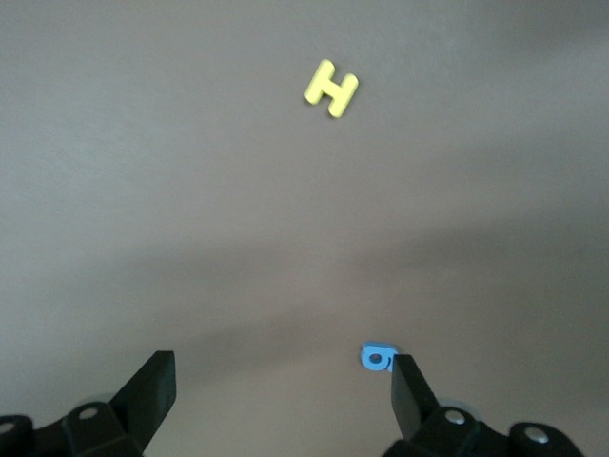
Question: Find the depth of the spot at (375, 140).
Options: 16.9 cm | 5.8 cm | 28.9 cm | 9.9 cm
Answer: 28.9 cm

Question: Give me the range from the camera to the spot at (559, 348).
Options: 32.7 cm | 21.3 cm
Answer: 32.7 cm

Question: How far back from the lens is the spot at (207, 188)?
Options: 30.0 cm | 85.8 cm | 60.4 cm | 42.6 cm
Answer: 30.0 cm

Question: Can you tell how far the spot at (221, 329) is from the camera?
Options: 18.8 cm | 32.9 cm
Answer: 32.9 cm

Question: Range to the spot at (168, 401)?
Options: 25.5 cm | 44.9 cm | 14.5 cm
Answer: 14.5 cm

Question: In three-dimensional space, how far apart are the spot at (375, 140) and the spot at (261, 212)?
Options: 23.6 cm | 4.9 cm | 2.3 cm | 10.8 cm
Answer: 10.8 cm

